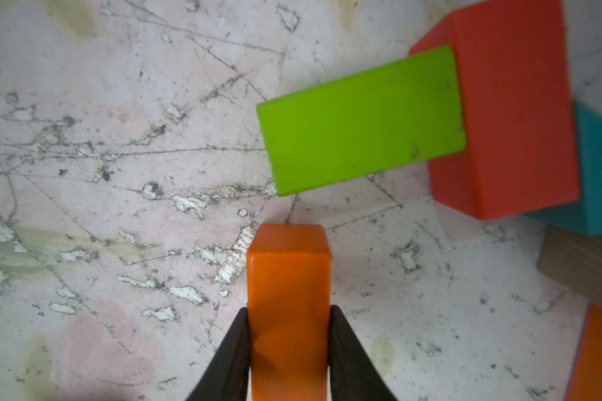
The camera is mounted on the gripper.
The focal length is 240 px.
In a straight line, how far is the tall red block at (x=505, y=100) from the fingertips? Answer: 10.1 cm
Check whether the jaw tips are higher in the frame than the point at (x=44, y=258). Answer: no
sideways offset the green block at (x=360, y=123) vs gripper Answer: 2.2 cm right
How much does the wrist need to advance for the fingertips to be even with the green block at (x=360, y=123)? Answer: 1.1 cm
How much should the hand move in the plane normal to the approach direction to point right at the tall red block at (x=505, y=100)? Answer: 6.3 cm right / 7.8 cm up
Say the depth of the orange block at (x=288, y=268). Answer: 8.1 cm
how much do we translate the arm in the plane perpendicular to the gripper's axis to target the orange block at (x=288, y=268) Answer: 0.0 cm right / 2.8 cm up
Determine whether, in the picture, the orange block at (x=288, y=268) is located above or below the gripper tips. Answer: above
